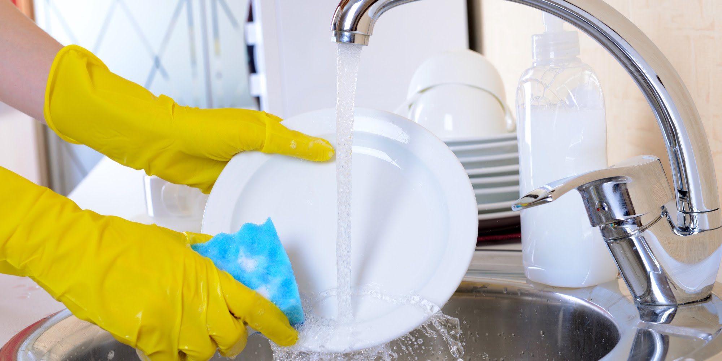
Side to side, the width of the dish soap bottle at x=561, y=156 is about 69mm.
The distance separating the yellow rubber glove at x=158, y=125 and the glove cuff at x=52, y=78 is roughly 102mm.
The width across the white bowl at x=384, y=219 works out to 219mm.
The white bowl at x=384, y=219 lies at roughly 726mm from the camera.
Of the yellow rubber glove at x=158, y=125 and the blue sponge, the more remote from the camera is the yellow rubber glove.
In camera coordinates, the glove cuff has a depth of 769mm.
